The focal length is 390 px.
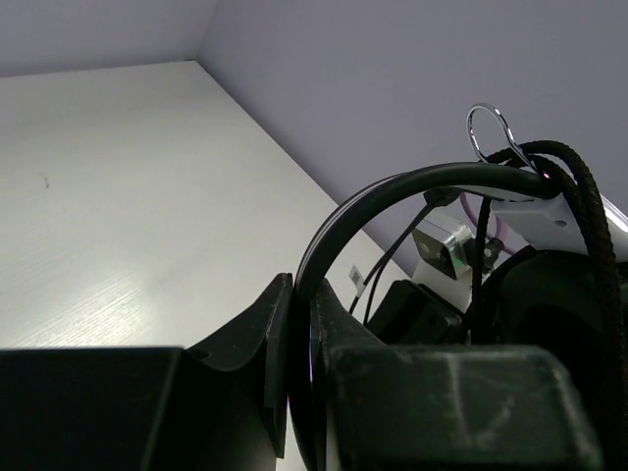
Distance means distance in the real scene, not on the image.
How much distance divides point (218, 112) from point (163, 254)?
0.385 m

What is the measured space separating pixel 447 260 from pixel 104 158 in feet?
1.703

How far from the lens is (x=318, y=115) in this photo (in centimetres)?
79.2

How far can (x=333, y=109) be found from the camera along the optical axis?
0.772 meters

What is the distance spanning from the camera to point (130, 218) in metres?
0.533

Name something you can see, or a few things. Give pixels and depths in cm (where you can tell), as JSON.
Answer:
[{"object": "braided black cord", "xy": [579, 196]}, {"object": "thin metal ring", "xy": [488, 128]}, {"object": "headband", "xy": [392, 186], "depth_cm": 12.4}]

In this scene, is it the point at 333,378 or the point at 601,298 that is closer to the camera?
the point at 333,378

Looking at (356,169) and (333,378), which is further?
(356,169)

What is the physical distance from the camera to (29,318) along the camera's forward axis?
398 millimetres

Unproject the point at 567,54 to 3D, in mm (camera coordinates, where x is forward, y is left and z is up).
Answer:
(565, -373, 277)

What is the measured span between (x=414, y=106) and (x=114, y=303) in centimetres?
58.2

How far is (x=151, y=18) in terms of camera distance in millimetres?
681

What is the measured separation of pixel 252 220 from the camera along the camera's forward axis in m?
0.666

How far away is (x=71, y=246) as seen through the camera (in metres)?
0.464

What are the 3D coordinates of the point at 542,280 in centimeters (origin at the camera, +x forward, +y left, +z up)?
(16.2, -9.6, -1.7)

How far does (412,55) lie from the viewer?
663mm

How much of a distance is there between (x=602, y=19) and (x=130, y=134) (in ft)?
2.365

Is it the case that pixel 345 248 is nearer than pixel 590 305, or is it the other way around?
pixel 590 305
